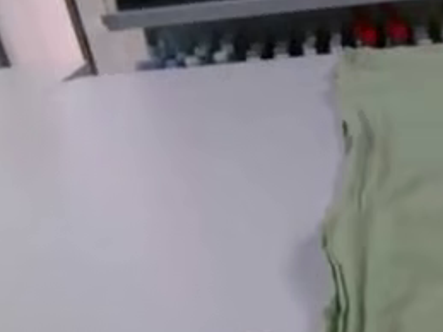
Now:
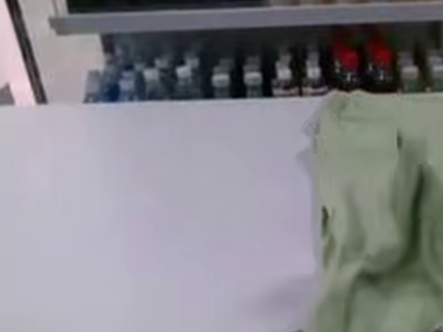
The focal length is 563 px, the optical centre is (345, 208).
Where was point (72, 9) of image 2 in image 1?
[121, 7]
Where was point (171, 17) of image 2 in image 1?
[208, 8]
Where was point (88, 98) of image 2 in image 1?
hidden
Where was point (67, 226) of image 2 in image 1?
[154, 147]
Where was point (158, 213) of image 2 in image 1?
[216, 135]
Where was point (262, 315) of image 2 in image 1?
[291, 184]
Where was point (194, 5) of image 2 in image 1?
out of view
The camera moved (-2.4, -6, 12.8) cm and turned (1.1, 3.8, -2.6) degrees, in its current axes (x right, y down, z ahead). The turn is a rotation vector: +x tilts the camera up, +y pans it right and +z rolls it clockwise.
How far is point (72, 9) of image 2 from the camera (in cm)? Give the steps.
In image 1: (121, 7)
Lens distortion: small
Corrected for the turn = (121, 7) rotated by (-1.1, -3.8, 2.6) degrees = (88, 3)
Disparity in x = 88 − 72 = 16 px
Pixels from centre = 88 − 345 = -257 px
Depth = (focal length × move right − pixels from centre × move ahead) ÷ disparity = (563 × (-2.4) − (-257) × 12.8) ÷ 16 = (-1351.2 − (-3289.6)) ÷ 16 = 1938.4 ÷ 16 = 121.2 cm
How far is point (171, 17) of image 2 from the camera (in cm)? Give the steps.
In image 1: (208, 8)
Lens distortion: small
Corrected for the turn = (208, 8) rotated by (-1.1, -3.8, 2.6) degrees = (178, 10)
Disparity in x = 178 − 171 = 7 px, too small to triangulate
Depth ≈ 117.2 cm
